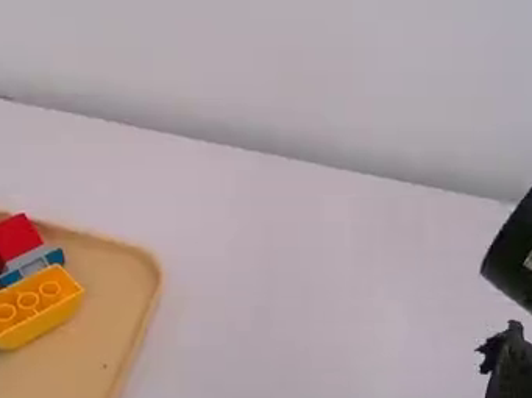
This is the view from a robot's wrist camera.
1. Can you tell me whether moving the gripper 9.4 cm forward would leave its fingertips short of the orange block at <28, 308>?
Yes
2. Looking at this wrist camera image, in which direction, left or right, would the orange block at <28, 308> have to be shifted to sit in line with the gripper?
Right
